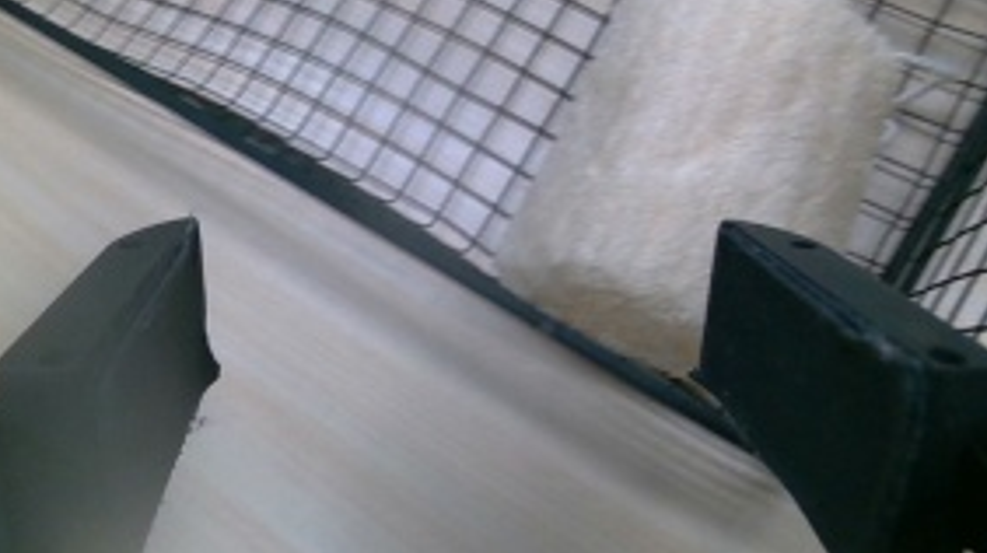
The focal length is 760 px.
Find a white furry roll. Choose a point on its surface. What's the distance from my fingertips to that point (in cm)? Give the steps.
Where the fingertips would meet: pixel (447, 264), depth ≈ 11.2 cm
White furry roll: pixel (726, 113), depth ≈ 14.4 cm
Ahead = object depth - fingertip depth = 14.4 - 11.2 = 3.2 cm
Right of the fingertips ≈ 5.6 cm
Down from the fingertips ≈ -2.7 cm
Total distance = √(ahead² + right² + down²) = √(3.2² + 5.6² + (-2.7)²) = 7.0 cm
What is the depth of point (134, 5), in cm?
27.3
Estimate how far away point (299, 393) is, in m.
0.221
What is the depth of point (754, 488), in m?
0.182
